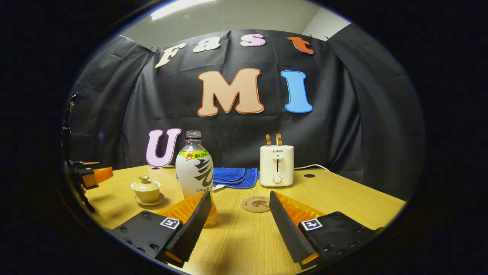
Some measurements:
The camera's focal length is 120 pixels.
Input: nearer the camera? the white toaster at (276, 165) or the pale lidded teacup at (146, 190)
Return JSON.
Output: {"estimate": "pale lidded teacup"}
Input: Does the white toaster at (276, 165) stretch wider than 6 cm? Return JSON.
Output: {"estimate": true}
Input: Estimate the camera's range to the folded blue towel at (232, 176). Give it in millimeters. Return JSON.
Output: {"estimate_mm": 521}
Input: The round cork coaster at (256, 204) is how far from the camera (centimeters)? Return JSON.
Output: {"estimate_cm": 29.8}
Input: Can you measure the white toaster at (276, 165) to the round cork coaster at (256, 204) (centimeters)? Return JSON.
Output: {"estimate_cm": 17.5}
